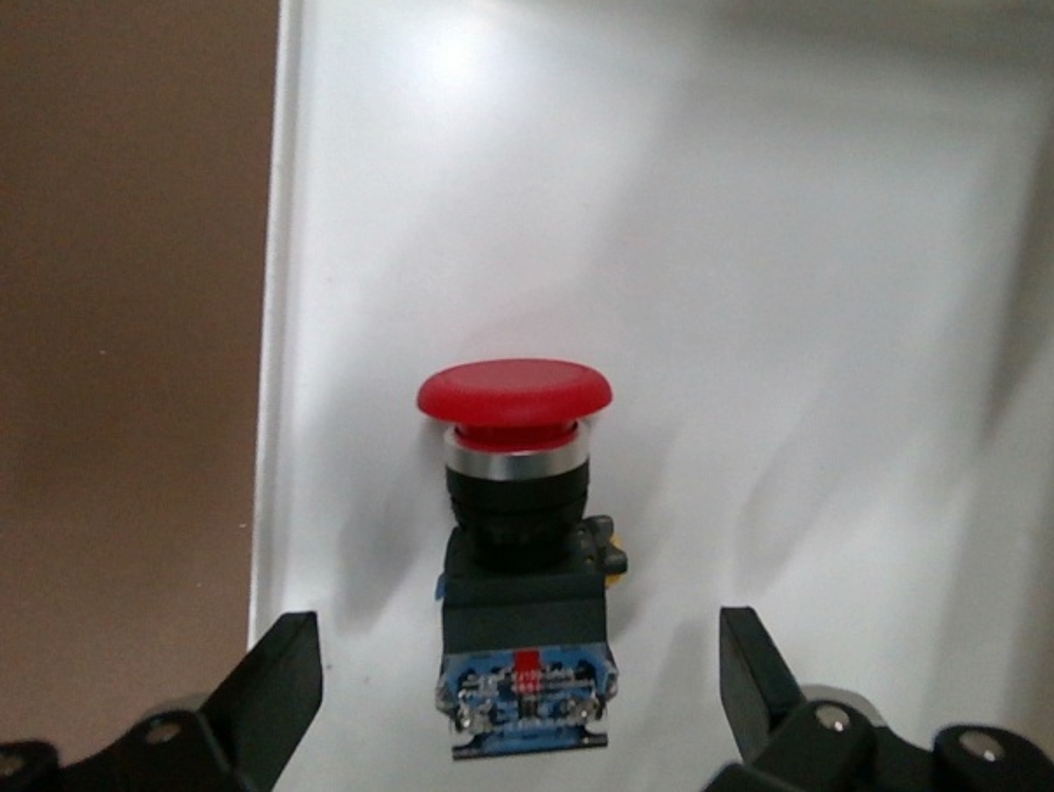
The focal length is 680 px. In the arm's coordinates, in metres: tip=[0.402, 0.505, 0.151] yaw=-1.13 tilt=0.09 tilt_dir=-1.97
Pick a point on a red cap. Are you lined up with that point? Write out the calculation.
Red cap: pixel (503, 405)
Spot straight below the gripper: (519, 576)
Gap right in the picture ≈ -0.003 m
Gap up in the picture ≈ 0.046 m
Picture right, in the arm's axes = (cos(yaw), sin(yaw)) = (cos(-1.13), sin(-1.13)) = (0.427, -0.904)
Picture up, in the arm's axes = (-sin(yaw), cos(yaw)) = (0.904, 0.427)
Move = gap right × picture right + gap up × picture up = -0.003 × (0.427, -0.904) + 0.046 × (0.904, 0.427) = (0.040, 0.022) m
Target = tip + move = (0.402, 0.505) + (0.040, 0.022) = (0.442, 0.527) m
Length of the move = √(0.040² + 0.022²) = 0.046 m
Lined up (within 0.02 m)? 0.046 ≥ 0.02, so no
